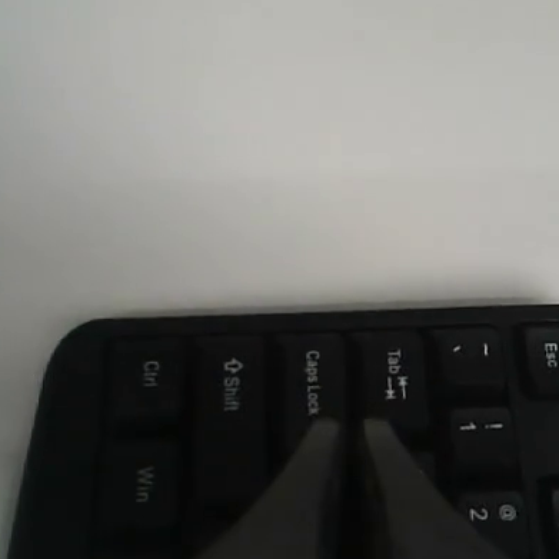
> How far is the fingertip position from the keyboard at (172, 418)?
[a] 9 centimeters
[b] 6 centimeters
[b]
